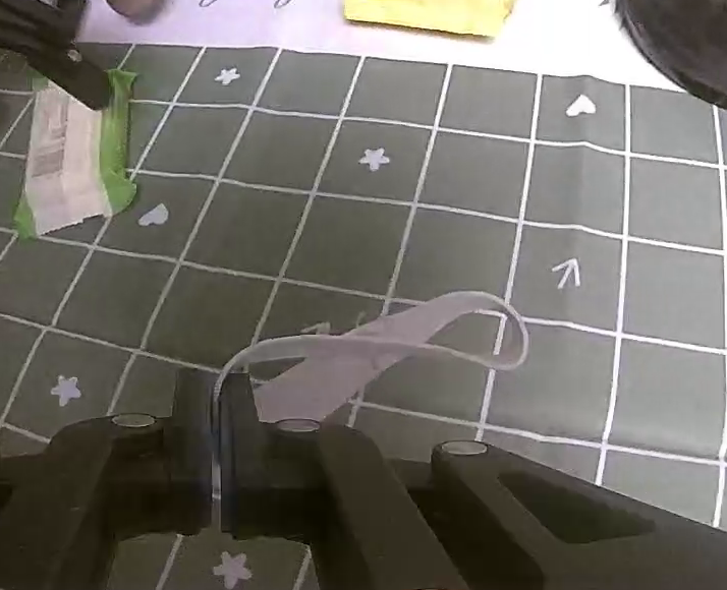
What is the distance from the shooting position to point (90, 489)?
0.078 metres

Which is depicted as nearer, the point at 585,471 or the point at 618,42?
the point at 585,471

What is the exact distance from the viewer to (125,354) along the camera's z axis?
12.24 inches

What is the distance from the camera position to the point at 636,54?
0.377 meters

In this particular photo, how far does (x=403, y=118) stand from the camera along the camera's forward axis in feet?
1.207

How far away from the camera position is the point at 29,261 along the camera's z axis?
0.343 m

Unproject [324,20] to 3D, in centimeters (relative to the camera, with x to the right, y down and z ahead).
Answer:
(-1.9, -15.5, 41.7)

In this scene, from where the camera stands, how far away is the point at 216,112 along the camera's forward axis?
38.5 cm

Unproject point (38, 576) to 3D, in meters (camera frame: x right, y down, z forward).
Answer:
(-0.027, 0.026, 0.060)

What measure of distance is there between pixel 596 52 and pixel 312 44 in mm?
156

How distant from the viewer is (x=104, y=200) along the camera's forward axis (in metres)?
0.349

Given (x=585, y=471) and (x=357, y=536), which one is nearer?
(x=357, y=536)

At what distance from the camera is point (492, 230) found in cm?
32.7

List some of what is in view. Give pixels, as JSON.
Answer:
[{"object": "white strap", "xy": [386, 331]}]

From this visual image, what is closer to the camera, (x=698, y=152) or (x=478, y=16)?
(x=698, y=152)

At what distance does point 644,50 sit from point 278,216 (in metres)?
0.213

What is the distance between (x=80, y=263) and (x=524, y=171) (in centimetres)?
21.0

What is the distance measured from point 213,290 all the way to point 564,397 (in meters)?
0.153
